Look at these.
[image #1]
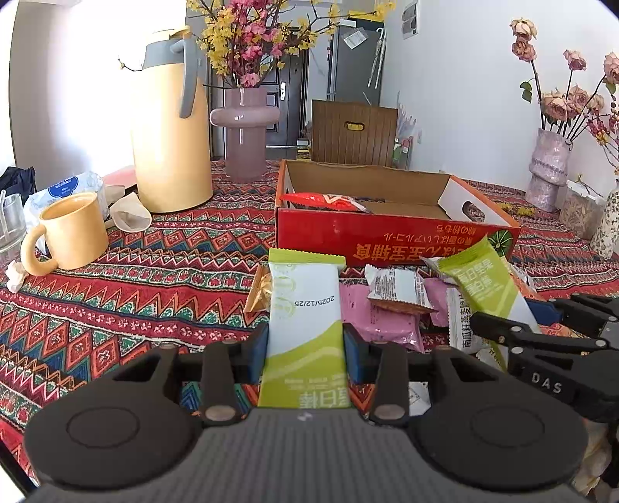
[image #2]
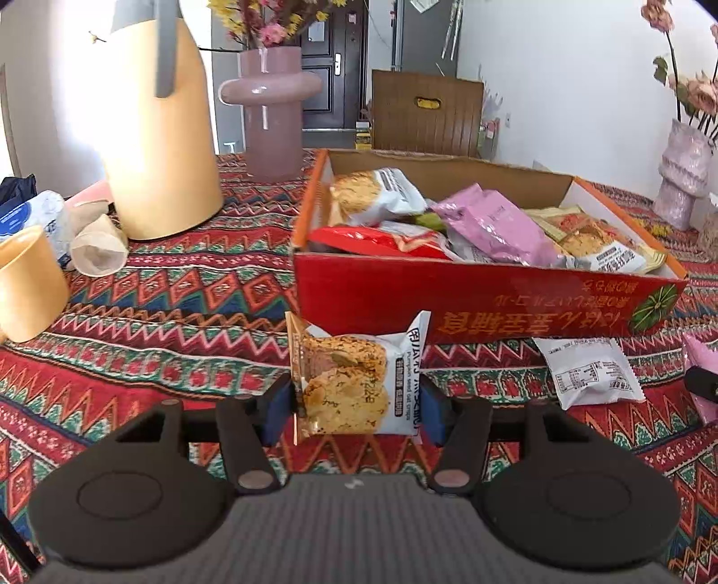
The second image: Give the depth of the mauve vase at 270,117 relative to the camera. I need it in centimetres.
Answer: 40.1
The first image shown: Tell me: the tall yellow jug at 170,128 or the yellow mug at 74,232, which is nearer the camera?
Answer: yellow mug
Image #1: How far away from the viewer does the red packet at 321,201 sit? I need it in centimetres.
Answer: 30.7
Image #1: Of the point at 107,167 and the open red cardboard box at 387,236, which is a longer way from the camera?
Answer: point at 107,167
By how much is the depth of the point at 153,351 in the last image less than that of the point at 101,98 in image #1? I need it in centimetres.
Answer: 189.6
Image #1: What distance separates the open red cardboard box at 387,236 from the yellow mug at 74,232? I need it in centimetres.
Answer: 38.2
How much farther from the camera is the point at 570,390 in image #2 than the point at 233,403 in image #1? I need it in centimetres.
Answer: 10.8
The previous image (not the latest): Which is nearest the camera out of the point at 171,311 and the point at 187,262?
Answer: point at 171,311
